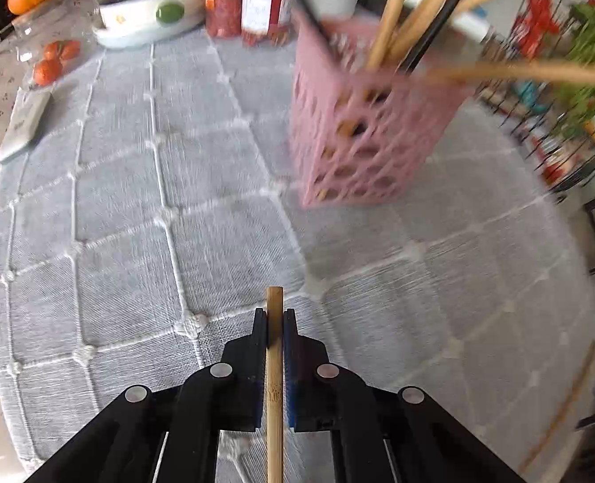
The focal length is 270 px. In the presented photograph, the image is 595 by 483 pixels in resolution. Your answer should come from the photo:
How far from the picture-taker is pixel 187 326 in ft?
0.435

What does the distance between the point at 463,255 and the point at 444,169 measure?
0.082 metres

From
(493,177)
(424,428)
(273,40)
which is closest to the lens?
(424,428)

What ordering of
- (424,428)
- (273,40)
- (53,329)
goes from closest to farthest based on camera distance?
(424,428) < (53,329) < (273,40)

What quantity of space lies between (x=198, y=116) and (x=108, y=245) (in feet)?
0.408

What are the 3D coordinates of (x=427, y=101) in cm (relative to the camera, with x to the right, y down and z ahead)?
(6.1, -6.5, 10.4)

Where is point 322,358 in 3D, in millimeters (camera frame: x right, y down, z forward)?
(9, 39, 85)

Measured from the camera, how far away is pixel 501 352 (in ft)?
0.487

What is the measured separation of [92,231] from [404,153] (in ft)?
0.659

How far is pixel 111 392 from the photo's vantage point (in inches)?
4.27

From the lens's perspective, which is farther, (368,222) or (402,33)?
(368,222)

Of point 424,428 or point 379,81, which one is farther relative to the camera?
point 379,81

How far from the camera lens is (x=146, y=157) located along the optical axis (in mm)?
174

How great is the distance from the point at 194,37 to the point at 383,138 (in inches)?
12.03

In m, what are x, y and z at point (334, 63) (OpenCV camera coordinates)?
(0.015, -0.068, 0.088)

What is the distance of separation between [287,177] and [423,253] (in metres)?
0.107

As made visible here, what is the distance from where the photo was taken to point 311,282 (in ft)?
0.507

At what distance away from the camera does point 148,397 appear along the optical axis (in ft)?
0.194

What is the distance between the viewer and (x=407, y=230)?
17.9 centimetres

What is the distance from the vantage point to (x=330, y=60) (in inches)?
3.52

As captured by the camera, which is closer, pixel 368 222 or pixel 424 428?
pixel 424 428

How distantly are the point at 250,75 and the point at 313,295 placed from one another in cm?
21.5

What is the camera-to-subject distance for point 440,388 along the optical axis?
0.135 m
